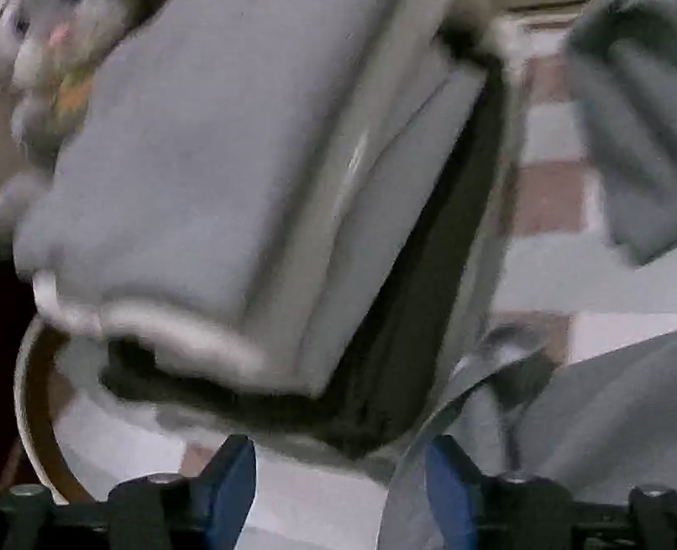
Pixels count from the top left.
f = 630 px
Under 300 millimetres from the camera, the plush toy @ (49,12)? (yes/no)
No
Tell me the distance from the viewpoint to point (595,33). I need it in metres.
Looks like 0.391 metres.
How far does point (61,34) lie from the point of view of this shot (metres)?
0.591 metres from the camera.
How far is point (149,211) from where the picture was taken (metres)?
0.309 metres, roughly.
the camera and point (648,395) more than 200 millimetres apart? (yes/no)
Yes
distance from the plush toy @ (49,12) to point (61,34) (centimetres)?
About 3.6 centimetres.
